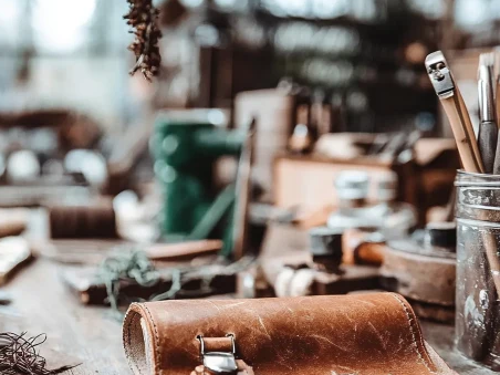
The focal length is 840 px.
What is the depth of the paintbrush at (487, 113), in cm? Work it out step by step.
Edge pixels: (488, 52), (487, 173)
Real size parallel to the image plane ~ 8.4 cm
Apparent size = sqrt((488 - 487)**2 + (173 - 52)**2) = 121 px
Depth = focal length * real size / apparent size = 840 * 8.4 / 121 = 58.3 cm
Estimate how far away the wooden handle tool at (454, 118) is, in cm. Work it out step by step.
Edge pixels: (432, 52), (478, 173)
Real size parallel to the image plane ~ 8.9 cm
Apparent size = sqrt((478 - 432)**2 + (173 - 52)**2) = 129 px
Depth = focal length * real size / apparent size = 840 * 8.9 / 129 = 58.0 cm
